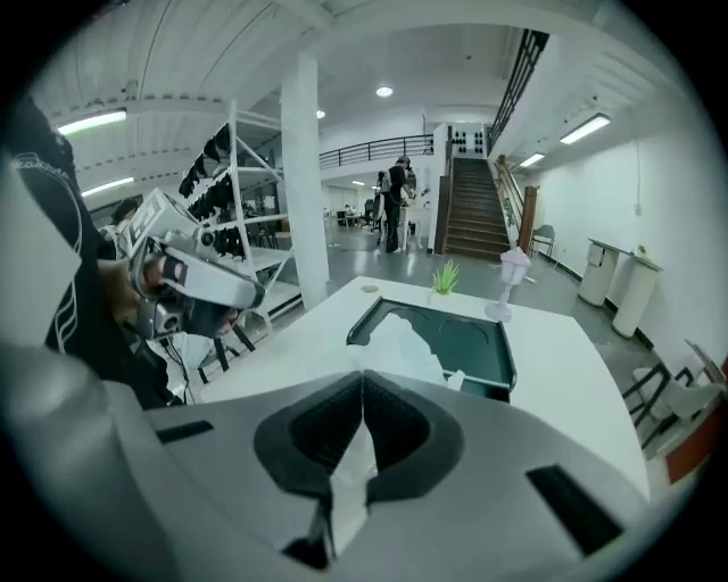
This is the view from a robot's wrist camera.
Prompt: Please report the distance between the lens and the point at (390,215). Answer in m.
Response: ~2.734 m

Prompt: Of the point at (493,348) and the point at (255,166), which one is farther from the camera?
Response: the point at (255,166)

Prompt: Which is at less depth: the point at (339,347) or the box at pixel (484,348)?
Response: the box at pixel (484,348)

Prompt: Straight-line distance, the point at (491,257) to the box at pixel (484,348)? Answer in m.
Response: ~3.197 m

Prompt: what is distance of the point at (241,159) to the camera
Answer in m.
Response: ~1.062 m

